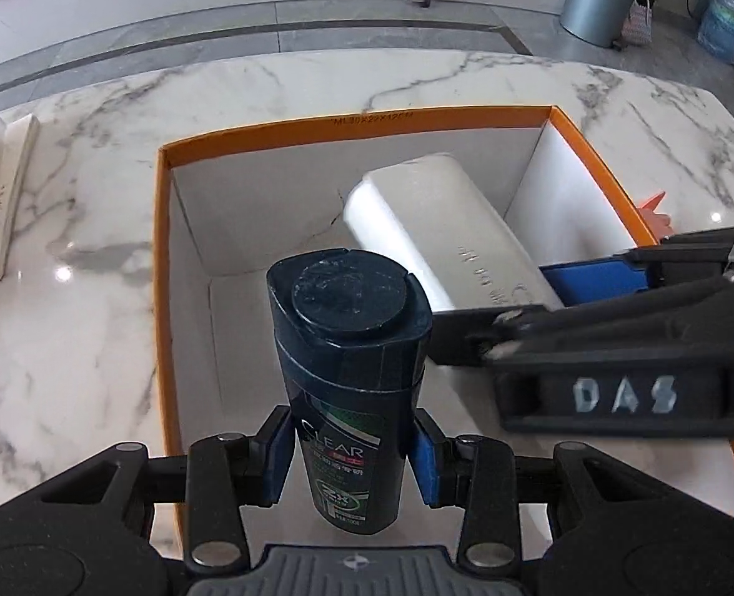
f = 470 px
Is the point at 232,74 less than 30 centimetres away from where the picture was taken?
No.
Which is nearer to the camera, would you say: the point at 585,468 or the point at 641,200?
The point at 585,468.
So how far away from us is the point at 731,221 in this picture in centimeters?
Around 37.6 centimetres.
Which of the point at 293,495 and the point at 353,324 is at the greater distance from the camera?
The point at 293,495.
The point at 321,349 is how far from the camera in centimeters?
Around 9.5 centimetres.
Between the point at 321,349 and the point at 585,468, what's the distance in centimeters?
Around 5.9 centimetres.
